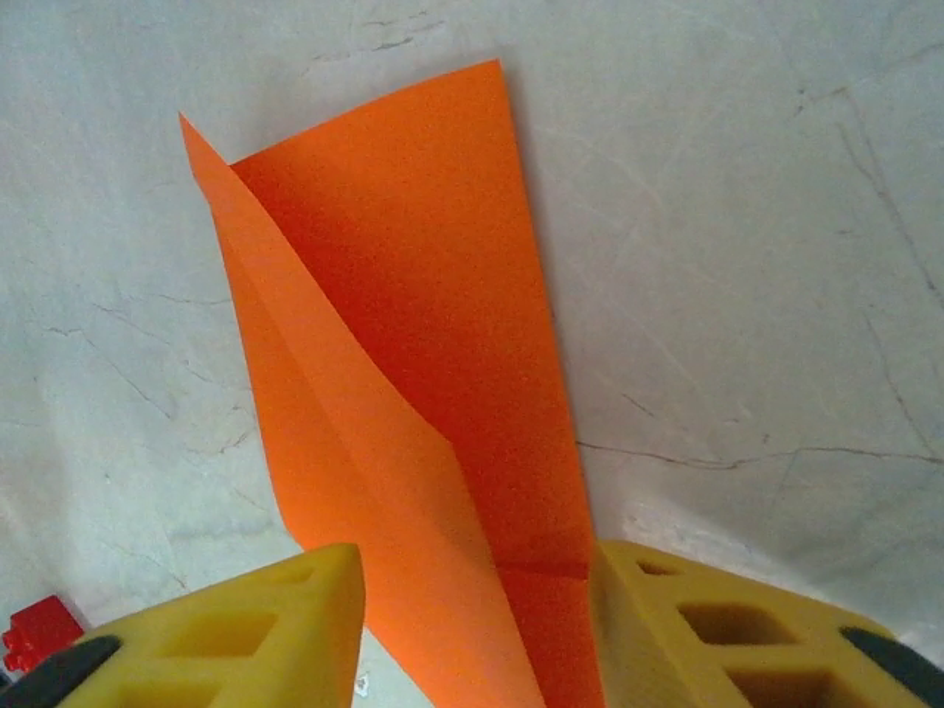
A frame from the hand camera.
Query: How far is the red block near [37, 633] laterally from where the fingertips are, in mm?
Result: Left 204 millimeters
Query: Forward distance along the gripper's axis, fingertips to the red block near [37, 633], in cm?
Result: 12 centimeters
